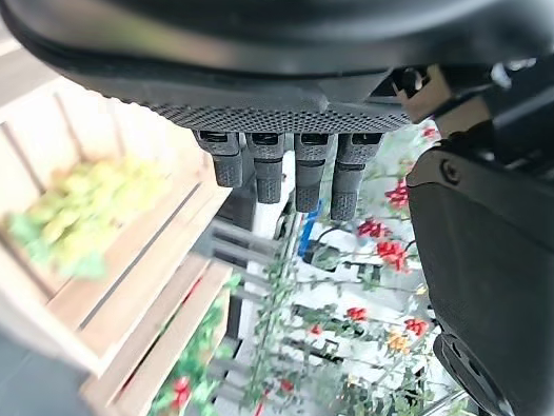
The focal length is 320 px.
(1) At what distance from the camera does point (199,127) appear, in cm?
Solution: I'd estimate 9.6 cm.
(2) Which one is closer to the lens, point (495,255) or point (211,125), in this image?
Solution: Point (495,255) is closest.
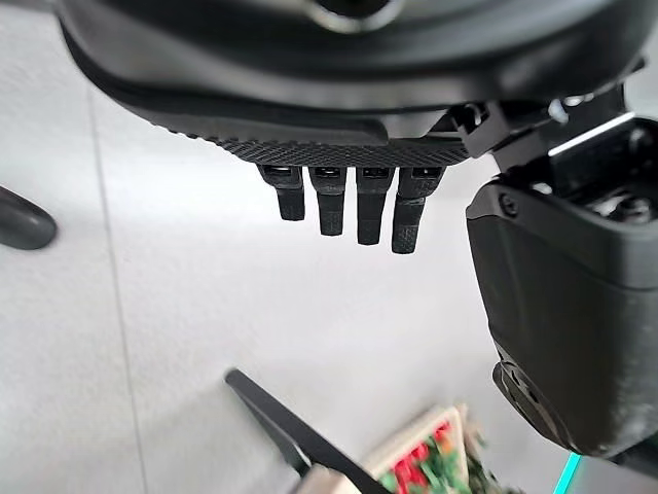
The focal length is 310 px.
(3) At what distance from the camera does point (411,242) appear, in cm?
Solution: I'd estimate 17.7 cm.
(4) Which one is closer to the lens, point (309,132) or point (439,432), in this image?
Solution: Point (309,132) is closest.
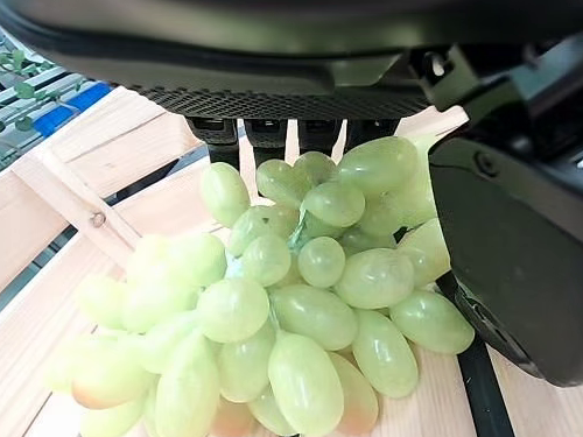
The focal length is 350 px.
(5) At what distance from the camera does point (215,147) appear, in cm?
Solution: I'd estimate 13.5 cm.
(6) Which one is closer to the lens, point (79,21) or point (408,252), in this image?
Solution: Point (79,21) is closest.
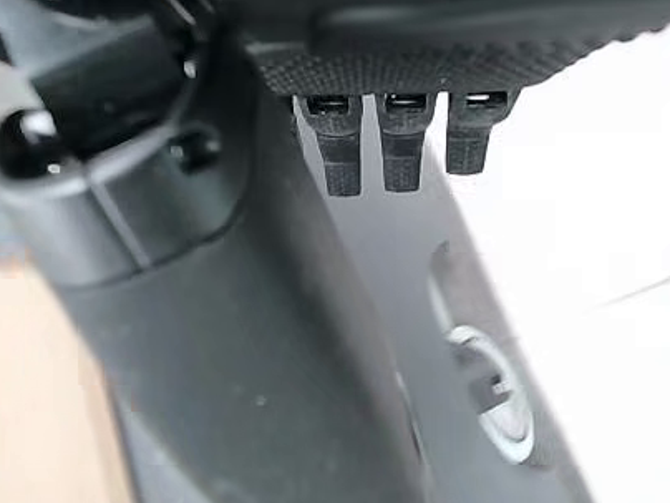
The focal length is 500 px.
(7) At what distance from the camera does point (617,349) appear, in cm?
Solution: I'd estimate 50.4 cm.
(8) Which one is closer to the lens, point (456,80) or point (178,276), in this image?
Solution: Point (178,276) is closest.
